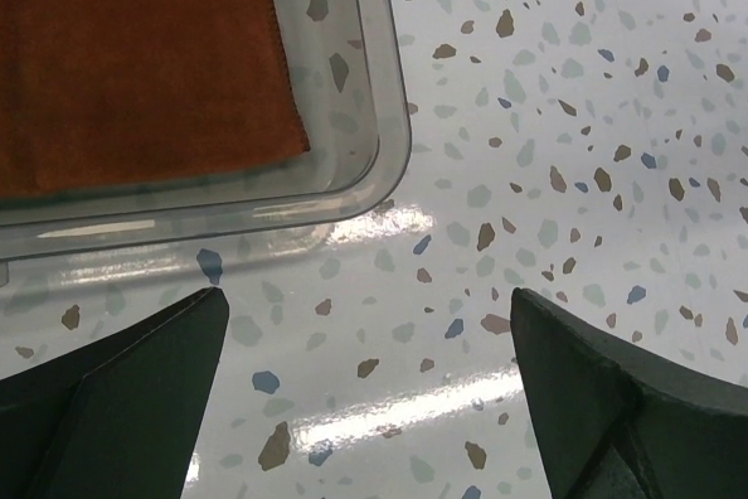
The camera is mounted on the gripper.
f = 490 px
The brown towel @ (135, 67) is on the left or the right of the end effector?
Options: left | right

left

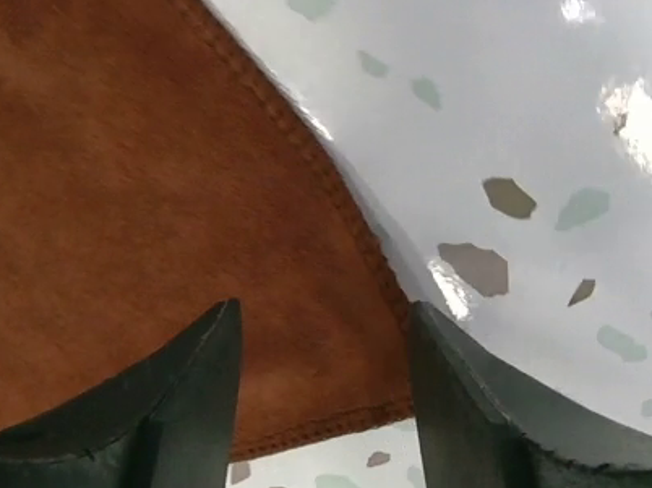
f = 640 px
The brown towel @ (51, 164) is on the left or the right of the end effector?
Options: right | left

left

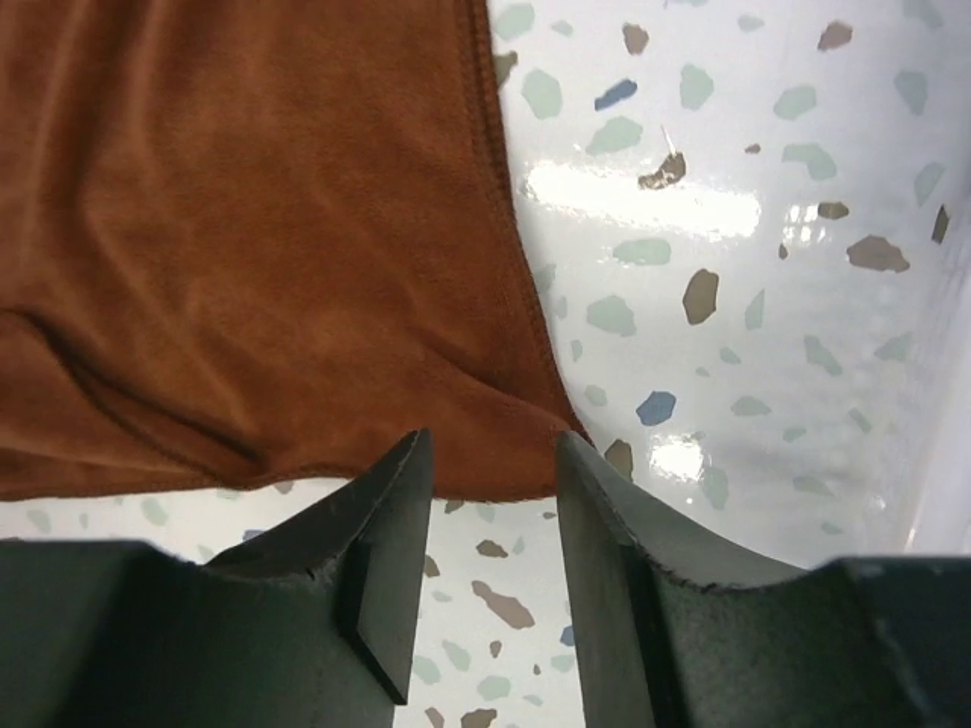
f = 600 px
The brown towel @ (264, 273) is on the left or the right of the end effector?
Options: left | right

left

